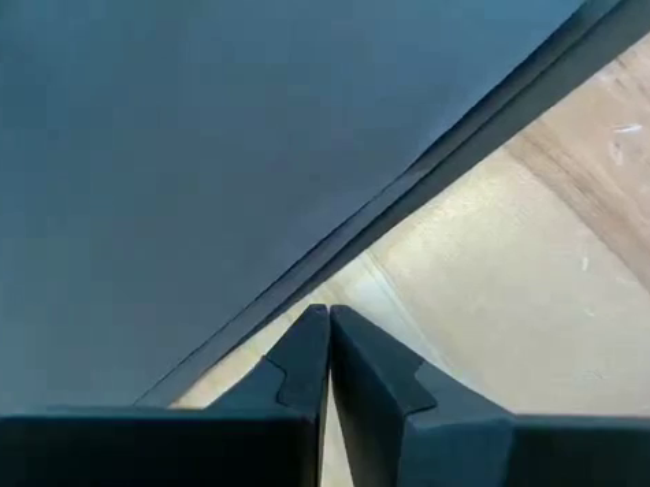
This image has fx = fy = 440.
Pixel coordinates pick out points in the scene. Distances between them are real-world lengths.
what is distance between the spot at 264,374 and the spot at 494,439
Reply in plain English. The distance of the spot at 264,374 from the spot at 494,439 is about 38 mm.
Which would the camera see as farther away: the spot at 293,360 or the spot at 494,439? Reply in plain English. Measured from the camera, the farther of the spot at 293,360 and the spot at 494,439 is the spot at 293,360.
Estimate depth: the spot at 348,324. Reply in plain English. In this image, the depth of the spot at 348,324 is roughly 90 mm.
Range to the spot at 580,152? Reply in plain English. Seen from the camera, the spot at 580,152 lies at a depth of 125 mm.
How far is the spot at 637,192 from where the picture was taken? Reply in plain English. Seen from the camera, the spot at 637,192 lies at a depth of 123 mm.
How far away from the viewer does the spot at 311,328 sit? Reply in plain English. The image puts the spot at 311,328 at a depth of 87 mm.
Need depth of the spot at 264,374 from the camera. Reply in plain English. The camera sees the spot at 264,374 at a depth of 68 mm.
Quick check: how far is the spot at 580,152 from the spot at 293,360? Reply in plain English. distance from the spot at 580,152 to the spot at 293,360 is roughly 101 mm
